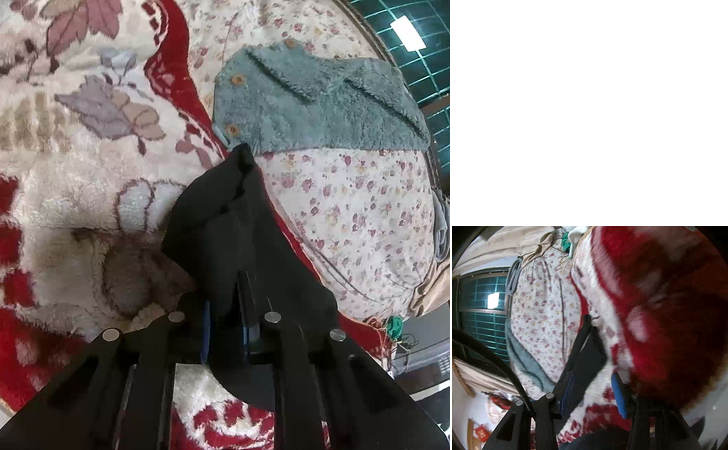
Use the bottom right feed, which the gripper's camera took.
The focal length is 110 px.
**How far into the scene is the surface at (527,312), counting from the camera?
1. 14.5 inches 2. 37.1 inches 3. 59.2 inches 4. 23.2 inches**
4. 23.2 inches

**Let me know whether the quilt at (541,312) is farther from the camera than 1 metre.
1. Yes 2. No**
2. No

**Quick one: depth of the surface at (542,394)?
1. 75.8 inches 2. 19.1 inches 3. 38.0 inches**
3. 38.0 inches

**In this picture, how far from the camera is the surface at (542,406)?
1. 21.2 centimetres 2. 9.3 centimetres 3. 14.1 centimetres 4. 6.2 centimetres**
4. 6.2 centimetres

